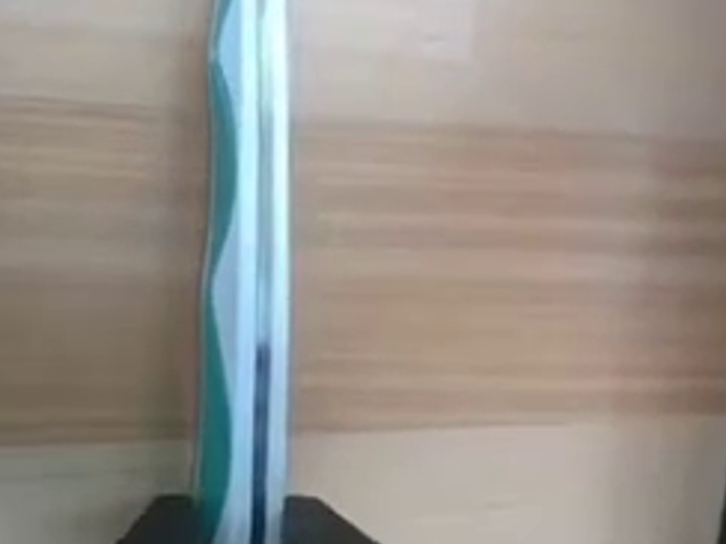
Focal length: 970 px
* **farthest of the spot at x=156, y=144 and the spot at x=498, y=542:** The spot at x=498, y=542
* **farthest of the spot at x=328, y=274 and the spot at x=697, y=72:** The spot at x=697, y=72
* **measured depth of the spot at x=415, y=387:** 11.2 centimeters
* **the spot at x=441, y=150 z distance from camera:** 11.1 centimeters
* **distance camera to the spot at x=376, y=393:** 10.9 centimeters
